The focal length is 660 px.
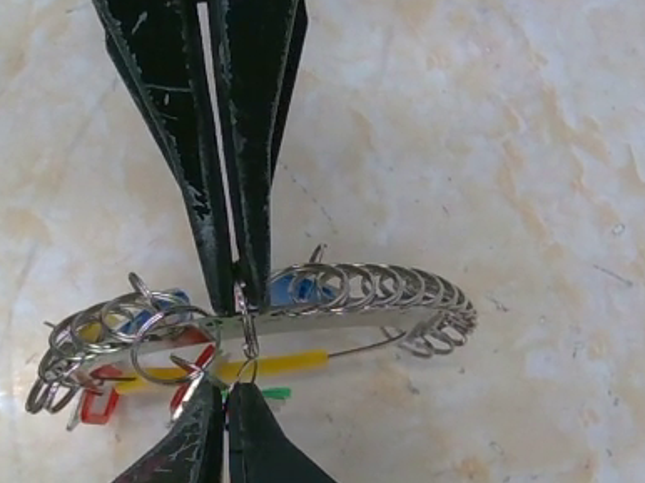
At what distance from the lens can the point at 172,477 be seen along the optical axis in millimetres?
86

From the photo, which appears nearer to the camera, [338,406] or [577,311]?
[338,406]

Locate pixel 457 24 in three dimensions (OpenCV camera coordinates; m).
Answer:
(0.062, -0.101, 0.326)

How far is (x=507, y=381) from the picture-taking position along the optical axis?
0.929ft

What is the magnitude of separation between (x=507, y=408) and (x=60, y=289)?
193mm

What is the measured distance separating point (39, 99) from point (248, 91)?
19.8cm

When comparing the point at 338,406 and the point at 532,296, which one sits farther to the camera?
the point at 532,296

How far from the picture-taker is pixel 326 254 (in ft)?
0.933

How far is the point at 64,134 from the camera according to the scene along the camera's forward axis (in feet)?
0.912

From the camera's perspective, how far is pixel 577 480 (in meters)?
0.277

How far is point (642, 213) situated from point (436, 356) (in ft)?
0.393

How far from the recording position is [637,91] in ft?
1.095

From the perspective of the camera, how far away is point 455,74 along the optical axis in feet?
1.046

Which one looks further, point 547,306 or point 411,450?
point 547,306

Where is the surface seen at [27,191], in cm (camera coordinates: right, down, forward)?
(-12.5, -2.2, 26.8)

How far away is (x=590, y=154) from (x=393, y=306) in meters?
0.190

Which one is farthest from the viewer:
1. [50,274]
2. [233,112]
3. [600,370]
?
[600,370]

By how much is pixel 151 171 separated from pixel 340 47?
0.343ft

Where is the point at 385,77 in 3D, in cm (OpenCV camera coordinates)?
(2.8, -7.4, 31.2)

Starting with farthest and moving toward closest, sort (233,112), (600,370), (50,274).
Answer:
(600,370), (50,274), (233,112)

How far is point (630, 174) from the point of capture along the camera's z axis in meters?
0.321

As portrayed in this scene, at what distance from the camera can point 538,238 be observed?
304mm

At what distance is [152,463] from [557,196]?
0.854ft
